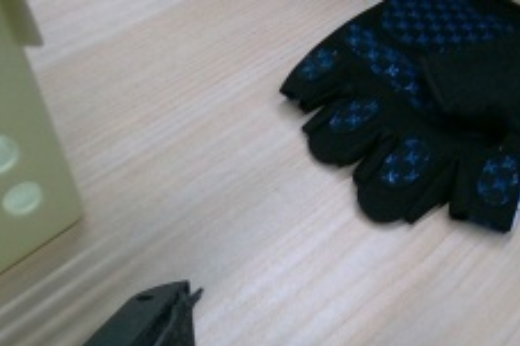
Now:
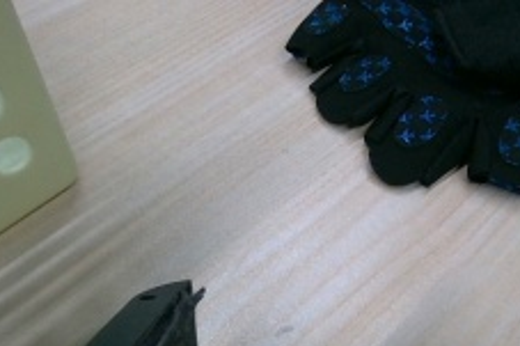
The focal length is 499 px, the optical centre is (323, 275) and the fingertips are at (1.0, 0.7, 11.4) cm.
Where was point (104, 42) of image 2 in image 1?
[109, 84]
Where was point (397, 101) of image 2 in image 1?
[383, 143]
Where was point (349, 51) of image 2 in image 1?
[339, 95]
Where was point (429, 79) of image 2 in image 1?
[414, 122]
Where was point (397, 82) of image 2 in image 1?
[384, 125]
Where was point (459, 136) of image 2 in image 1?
[441, 176]
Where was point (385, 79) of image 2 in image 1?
[373, 122]
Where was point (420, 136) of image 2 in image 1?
[404, 177]
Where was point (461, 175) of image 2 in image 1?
[443, 212]
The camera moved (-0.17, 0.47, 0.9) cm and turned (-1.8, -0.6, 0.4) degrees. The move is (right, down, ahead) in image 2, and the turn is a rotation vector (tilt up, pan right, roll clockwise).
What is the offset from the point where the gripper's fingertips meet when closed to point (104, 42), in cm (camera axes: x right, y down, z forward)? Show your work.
In image 1: (109, 84)
Lens distortion: small
Without the rotation = (109, 84) rotated by (1.8, 0.6, -0.4) degrees = (111, 68)
Disparity in y = 68 - 42 = 26 px
Pixels from centre = 68 - 275 = -207 px
Depth = (focal length · move down - pixels from centre · move ahead) / disparity = (499 · 0.47 - (-207) · 0.9) / 26 = (234.53 - (-186.3)) / 26 = 420.83 / 26 = 16.2 cm
Right of the camera = (x - centre x) · depth / focal length = (104 - 323) · 16.2 / 499 = -7.1 cm
Down from the camera = (y - centre y) · depth / focal length = (42 - 275) · 16.2 / 499 = -7.6 cm
Offset = (right, down, depth) - fingertips = (-7.1, -7.6, 16.2) - (1.0, 0.7, 11.4) = (-8.1, -8.3, 4.8) cm
Between the fingers? no
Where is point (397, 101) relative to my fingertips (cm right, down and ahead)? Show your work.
In image 1: (383, 143)
Lens distortion: small
Without the rotation = (383, 143) rotated by (1.8, 0.6, -0.4) degrees = (388, 125)
Disparity in y = 125 - 101 = 24 px
Pixels from centre = 125 - 275 = -150 px
Depth = (focal length · move down - pixels from centre · move ahead) / disparity = (499 · 0.47 - (-150) · 0.9) / 24 = (234.53 - (-135)) / 24 = 369.53 / 24 = 15.4 cm
Right of the camera = (x - centre x) · depth / focal length = (397 - 323) · 15.4 / 499 = 2.3 cm
Down from the camera = (y - centre y) · depth / focal length = (101 - 275) · 15.4 / 499 = -5.4 cm
Offset = (right, down, depth) - fingertips = (2.3, -5.4, 15.4) - (1.0, 0.7, 11.4) = (1.3, -6.1, 4.0) cm
Between the fingers? no
